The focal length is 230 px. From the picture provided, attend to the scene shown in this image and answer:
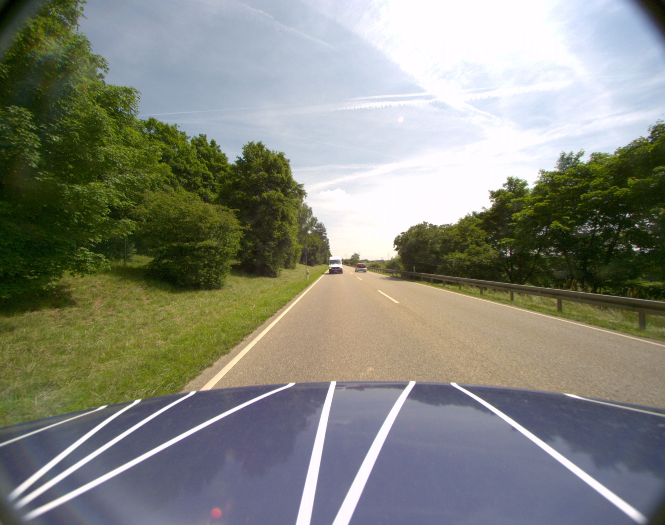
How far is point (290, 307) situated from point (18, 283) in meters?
7.35

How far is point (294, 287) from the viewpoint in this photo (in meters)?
16.1

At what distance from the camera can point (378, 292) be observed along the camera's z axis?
1247 centimetres

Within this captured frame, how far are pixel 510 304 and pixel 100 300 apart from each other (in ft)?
51.1

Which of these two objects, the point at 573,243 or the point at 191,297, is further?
the point at 573,243

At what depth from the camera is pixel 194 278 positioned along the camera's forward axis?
12.2m

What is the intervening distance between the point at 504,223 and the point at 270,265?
2374 cm

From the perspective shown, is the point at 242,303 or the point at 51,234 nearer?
the point at 51,234

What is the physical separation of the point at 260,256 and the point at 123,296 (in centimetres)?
1356

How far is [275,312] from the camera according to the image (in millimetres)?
7799

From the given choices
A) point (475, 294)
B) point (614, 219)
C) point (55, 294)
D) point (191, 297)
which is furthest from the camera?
point (614, 219)

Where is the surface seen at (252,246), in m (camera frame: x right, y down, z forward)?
(-7.09, -1.46, 20.86)

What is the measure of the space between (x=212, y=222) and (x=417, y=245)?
58.7 feet

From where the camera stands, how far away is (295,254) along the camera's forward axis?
4575cm

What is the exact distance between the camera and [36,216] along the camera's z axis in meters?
6.15

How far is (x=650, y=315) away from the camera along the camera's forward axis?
206 inches

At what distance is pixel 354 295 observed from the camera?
1189cm

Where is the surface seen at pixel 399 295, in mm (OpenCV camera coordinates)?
(3285, 1624, 11460)

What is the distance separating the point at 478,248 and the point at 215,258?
19029 mm

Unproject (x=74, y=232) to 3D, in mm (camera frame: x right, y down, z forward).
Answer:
(-7879, -926, 7212)

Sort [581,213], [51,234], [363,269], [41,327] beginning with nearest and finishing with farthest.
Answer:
[41,327] → [51,234] → [581,213] → [363,269]

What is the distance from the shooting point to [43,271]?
632 centimetres

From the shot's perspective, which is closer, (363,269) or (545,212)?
(545,212)
